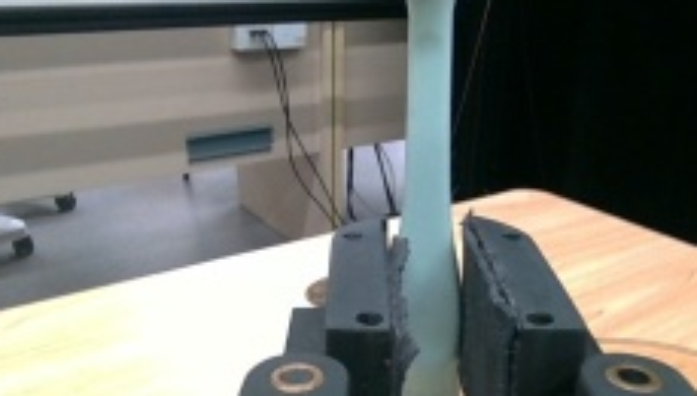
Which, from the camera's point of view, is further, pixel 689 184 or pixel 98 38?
pixel 98 38

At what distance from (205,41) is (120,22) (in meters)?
0.382

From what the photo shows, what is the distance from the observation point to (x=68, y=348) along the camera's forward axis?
33.4cm

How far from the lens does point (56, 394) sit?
0.298 metres

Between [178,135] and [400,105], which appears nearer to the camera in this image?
[178,135]

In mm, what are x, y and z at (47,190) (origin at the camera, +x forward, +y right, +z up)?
(1370, -623, 14)

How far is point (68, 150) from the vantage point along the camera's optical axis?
136.6 centimetres

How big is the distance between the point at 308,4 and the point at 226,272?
0.895 m

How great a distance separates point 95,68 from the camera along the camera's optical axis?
4.405 feet

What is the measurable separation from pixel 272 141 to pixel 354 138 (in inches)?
8.91

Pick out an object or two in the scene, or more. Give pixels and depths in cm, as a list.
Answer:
- toothbrush [427, 162]: 9.4 cm

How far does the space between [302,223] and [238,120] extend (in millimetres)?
418

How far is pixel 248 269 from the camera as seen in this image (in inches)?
16.71

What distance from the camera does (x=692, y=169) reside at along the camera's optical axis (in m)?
1.225

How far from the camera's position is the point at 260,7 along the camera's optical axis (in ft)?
3.853

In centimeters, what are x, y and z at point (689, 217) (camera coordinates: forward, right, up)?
(124.7, 65.2, -3.9)

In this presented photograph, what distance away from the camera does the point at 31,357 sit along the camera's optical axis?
326mm

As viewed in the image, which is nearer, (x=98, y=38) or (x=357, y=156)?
(x=98, y=38)
